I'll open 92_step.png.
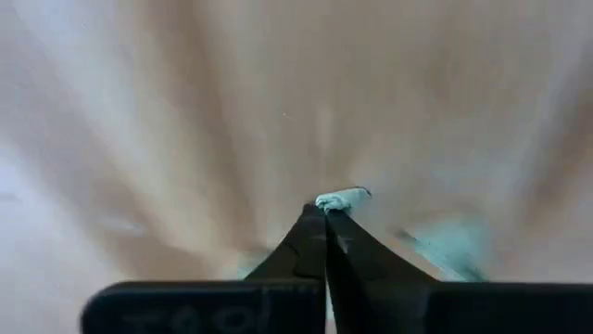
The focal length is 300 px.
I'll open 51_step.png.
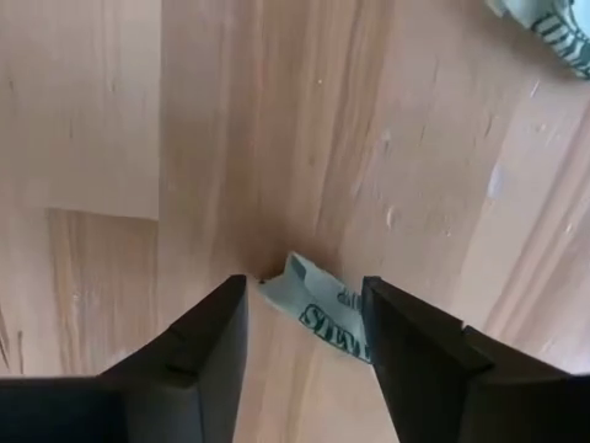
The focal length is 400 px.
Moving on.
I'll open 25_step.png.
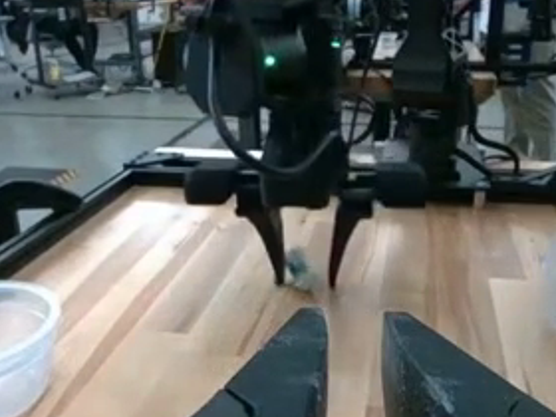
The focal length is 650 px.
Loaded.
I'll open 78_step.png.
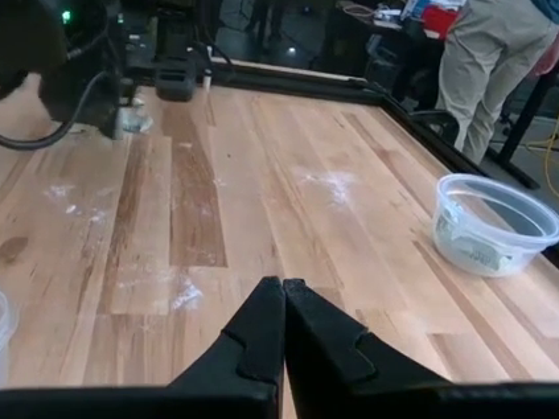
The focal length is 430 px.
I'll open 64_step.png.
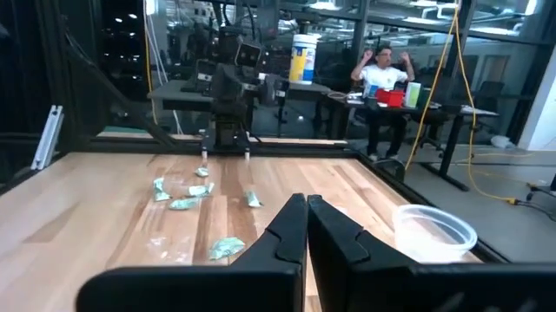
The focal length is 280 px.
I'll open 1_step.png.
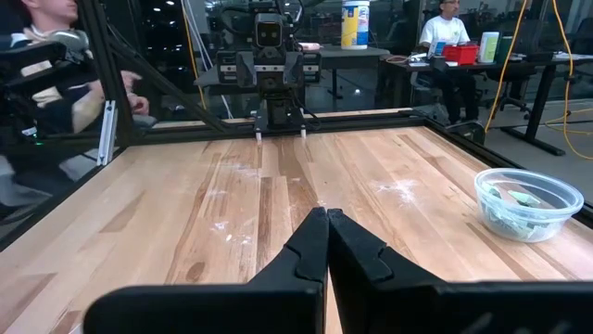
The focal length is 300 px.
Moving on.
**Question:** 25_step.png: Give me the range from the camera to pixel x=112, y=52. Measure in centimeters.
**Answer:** 509.9

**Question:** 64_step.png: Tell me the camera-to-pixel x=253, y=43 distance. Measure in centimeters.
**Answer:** 53.4

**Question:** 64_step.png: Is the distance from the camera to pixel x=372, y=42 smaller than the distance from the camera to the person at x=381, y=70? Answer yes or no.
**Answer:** no

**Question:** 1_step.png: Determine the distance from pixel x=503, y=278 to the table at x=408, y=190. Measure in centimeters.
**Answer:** 18.9

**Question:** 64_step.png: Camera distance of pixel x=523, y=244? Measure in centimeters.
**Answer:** 196.9

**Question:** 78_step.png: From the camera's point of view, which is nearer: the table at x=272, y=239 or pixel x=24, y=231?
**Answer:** pixel x=24, y=231

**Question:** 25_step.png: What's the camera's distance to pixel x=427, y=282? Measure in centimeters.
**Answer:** 53.5

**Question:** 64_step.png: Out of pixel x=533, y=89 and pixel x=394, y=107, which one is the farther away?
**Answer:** pixel x=533, y=89

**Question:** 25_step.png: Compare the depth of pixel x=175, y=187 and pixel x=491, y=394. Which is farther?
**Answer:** pixel x=175, y=187

